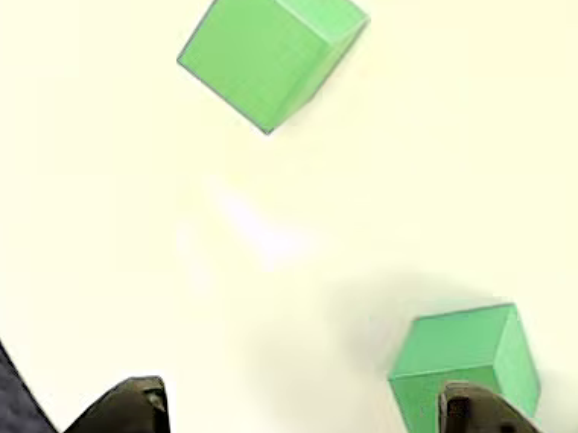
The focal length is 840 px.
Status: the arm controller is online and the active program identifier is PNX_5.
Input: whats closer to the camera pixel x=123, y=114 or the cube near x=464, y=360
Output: The cube near x=464, y=360
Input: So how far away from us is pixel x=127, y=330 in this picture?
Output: About 8.1 inches
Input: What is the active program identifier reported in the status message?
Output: PNX_5
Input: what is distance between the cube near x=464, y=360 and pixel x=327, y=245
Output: About 1.7 inches
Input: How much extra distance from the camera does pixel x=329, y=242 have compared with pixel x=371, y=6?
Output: About 1.1 inches
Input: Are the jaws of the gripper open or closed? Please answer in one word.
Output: Open
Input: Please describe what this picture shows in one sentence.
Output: Two green cubes rest on a pale, cream-coloured surface, with the dark tips of a gripper visible at the bottom edge.
